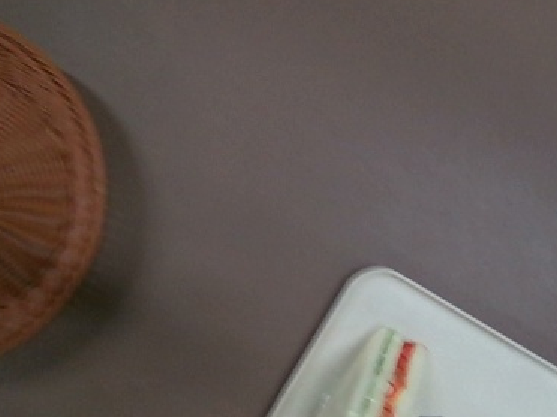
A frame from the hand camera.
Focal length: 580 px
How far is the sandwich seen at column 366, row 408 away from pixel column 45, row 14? about 45.4 cm
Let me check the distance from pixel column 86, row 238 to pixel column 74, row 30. about 19.1 cm
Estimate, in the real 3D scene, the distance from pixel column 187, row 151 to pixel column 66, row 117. about 10.3 cm
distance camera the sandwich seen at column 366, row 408 about 51.4 cm
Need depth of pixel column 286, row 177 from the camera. about 52.6 cm
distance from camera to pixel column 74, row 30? about 53.5 cm
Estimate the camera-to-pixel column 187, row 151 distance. about 52.9 cm
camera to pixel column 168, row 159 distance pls about 53.0 cm
